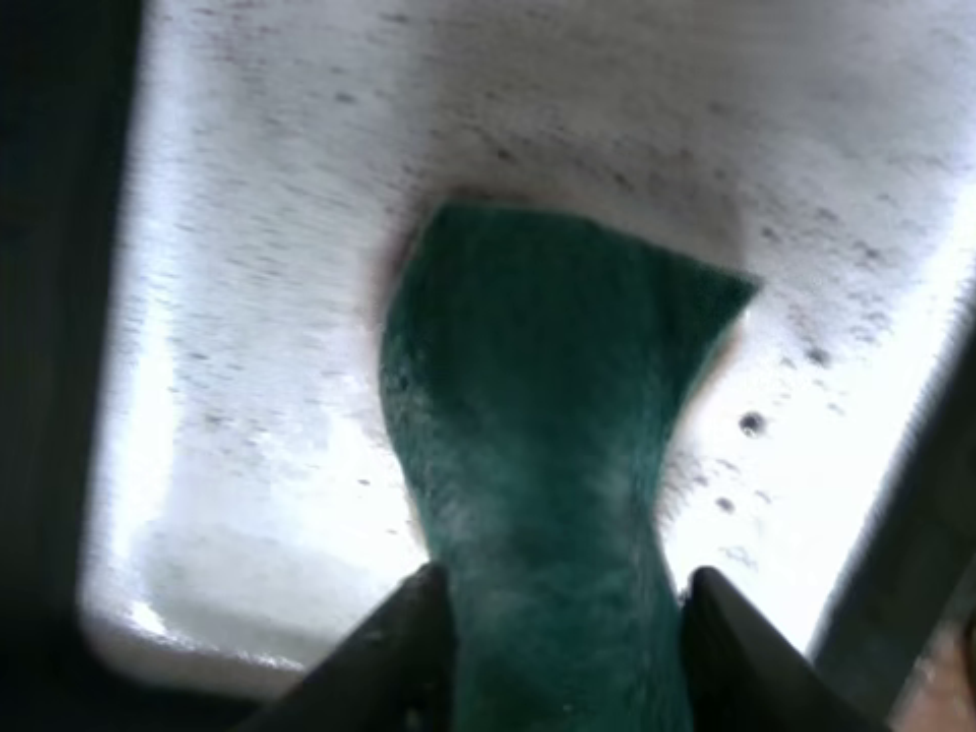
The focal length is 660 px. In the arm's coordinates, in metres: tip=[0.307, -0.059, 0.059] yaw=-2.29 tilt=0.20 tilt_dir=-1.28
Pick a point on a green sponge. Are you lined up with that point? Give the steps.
Green sponge: at (545, 407)
Where the gripper would land: (561, 601)
Error right in the picture ~ -0.001 m
Error up in the picture ~ 0.022 m
Picture right, in the arm's axes = (cos(yaw), sin(yaw)) = (cos(-2.29), sin(-2.29)) = (-0.659, -0.752)
Picture up, in the arm's axes = (-sin(yaw), cos(yaw)) = (0.752, -0.659)
Move = error right * picture right + error up * picture up = -0.001 * (-0.659, -0.752) + 0.022 * (0.752, -0.659) = (0.017, -0.014) m
New position = tip + move = (0.307, -0.059) + (0.017, -0.014) = (0.324, -0.073) m
Length of the move = sqrt(0.017**2 + (-0.014)**2) = 0.022 m
Lined up (within 0.02 m)? 0.022 >= 0.02, so no
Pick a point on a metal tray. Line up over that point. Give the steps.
Metal tray: at (279, 306)
Where the gripper would land: (561, 601)
Error right in the picture ~ -0.053 m
Error up in the picture ~ 0.033 m
Picture right, in the arm's axes = (cos(yaw), sin(yaw)) = (cos(-2.29), sin(-2.29)) = (-0.659, -0.752)
Picture up, in the arm's axes = (-sin(yaw), cos(yaw)) = (0.752, -0.659)
Move = error right * picture right + error up * picture up = -0.053 * (-0.659, -0.752) + 0.033 * (0.752, -0.659) = (0.060, 0.018) m
New position = tip + move = (0.307, -0.059) + (0.060, 0.018) = (0.367, -0.041) m
Length of the move = sqrt(0.060**2 + 0.018**2) = 0.063 m
Lined up before the move (within 0.02 m)? 0.063 >= 0.02, so no
